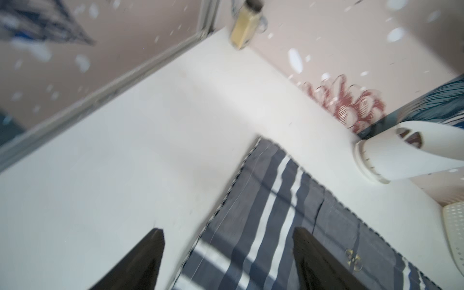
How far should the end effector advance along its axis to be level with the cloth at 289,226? About 12.9 cm
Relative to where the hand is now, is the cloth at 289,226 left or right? Right
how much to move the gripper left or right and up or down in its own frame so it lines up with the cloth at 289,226 Right: 10.4 cm, then down: 16.4 cm
